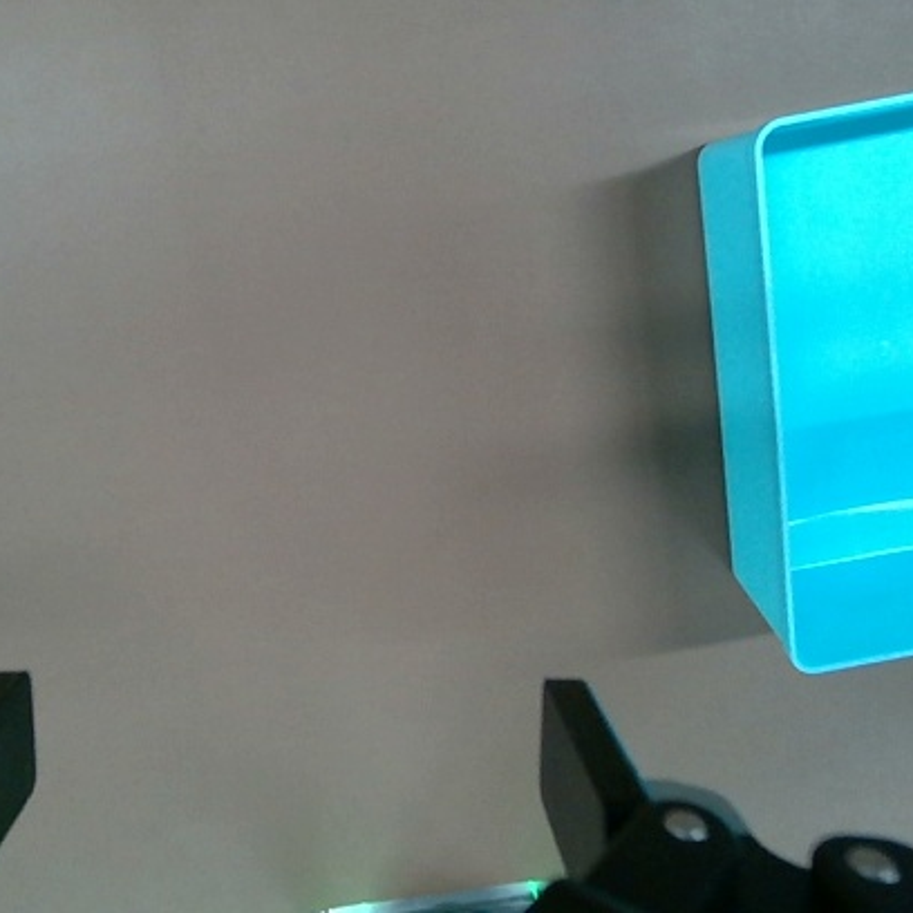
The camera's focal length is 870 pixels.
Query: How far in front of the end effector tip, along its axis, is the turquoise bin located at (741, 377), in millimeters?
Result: 362 millimeters
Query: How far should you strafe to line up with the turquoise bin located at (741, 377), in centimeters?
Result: 25.1 centimeters right
